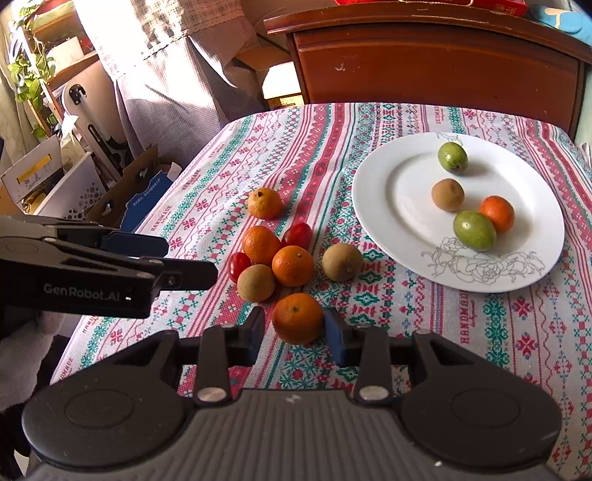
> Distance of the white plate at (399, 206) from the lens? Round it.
22 cm
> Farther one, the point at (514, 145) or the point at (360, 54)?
The point at (360, 54)
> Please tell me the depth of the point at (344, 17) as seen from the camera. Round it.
26 cm
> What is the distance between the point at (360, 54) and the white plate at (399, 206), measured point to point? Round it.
25 cm
